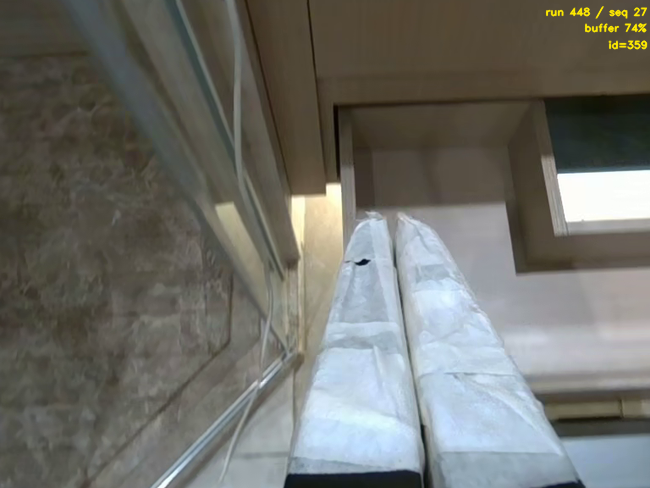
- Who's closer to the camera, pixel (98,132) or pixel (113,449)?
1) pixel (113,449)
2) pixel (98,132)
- 1
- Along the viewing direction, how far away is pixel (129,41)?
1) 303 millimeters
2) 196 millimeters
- 1
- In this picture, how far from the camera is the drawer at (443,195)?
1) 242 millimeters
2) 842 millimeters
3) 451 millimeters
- 2
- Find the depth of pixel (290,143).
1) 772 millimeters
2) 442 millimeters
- 1
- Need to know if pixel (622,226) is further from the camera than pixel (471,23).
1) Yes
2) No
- 1
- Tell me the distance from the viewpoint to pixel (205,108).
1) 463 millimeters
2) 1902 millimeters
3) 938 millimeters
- 1
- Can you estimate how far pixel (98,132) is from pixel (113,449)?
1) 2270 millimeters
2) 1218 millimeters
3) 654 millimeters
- 3
